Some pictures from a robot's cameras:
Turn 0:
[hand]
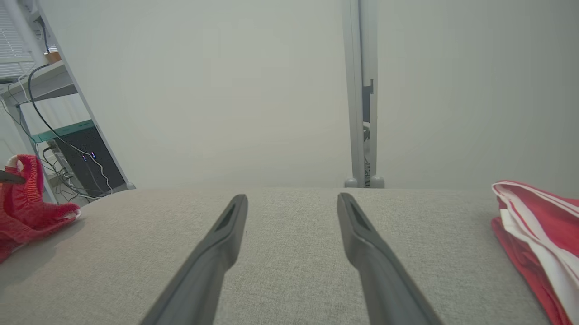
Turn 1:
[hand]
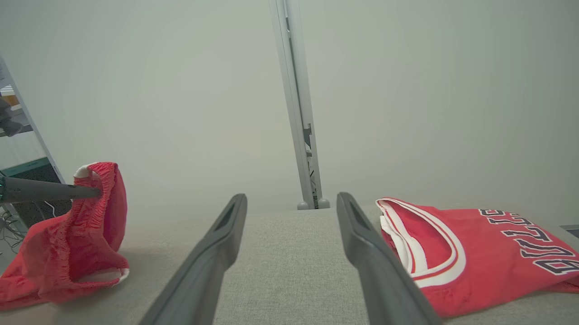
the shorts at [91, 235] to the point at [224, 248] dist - 291 millimetres
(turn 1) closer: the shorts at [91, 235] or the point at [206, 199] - the shorts at [91, 235]
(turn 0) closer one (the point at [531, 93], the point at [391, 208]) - the point at [391, 208]
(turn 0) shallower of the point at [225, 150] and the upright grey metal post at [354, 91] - the upright grey metal post at [354, 91]
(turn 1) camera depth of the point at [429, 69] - 571 millimetres
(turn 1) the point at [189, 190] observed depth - 804 millimetres
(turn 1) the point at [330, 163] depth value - 712 millimetres
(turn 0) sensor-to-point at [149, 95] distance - 721 millimetres
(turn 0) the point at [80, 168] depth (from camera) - 1282 millimetres
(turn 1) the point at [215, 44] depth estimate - 621 millimetres
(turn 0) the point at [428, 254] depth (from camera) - 208 millimetres
